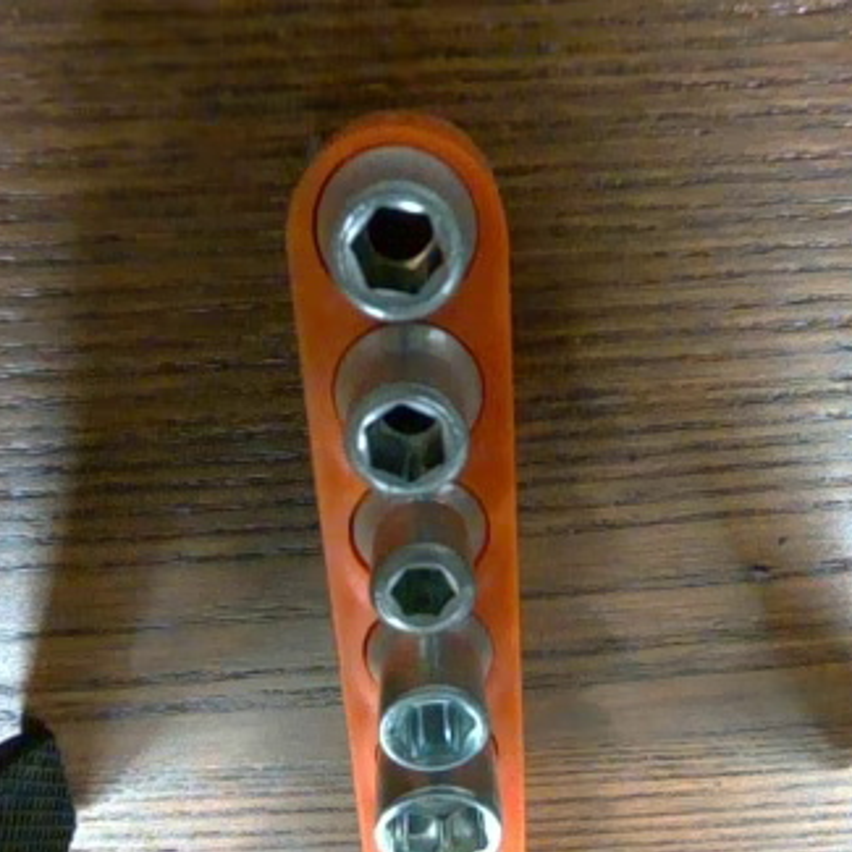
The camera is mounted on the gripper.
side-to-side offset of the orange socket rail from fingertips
0.001 meters right
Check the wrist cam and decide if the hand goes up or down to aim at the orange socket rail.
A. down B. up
B. up
